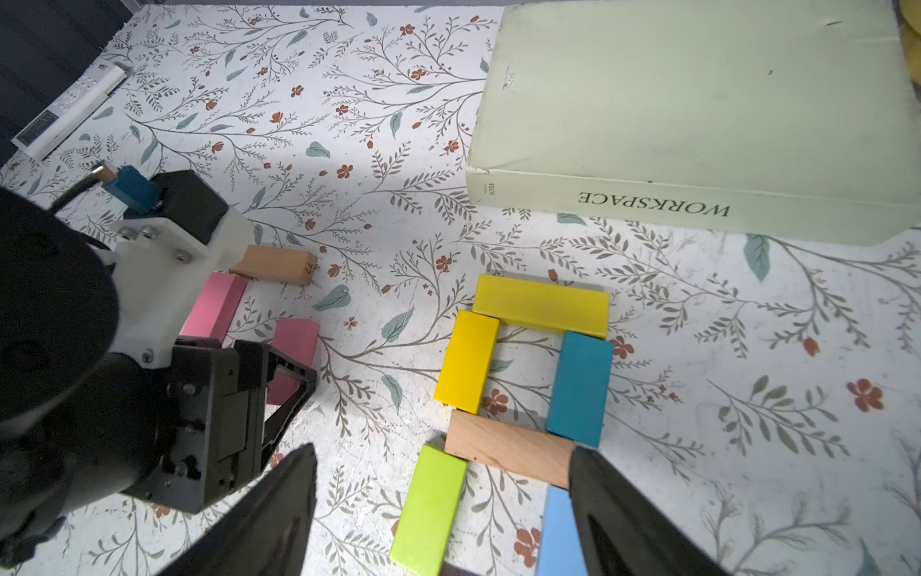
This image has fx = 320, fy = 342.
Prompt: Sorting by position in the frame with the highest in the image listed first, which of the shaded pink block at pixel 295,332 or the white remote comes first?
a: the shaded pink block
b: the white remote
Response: b

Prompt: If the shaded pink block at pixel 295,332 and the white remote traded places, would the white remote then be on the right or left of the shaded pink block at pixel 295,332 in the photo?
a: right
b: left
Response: a

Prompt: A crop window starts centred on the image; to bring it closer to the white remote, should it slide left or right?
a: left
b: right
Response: a

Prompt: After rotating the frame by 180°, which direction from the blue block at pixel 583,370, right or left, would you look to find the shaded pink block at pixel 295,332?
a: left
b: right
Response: b

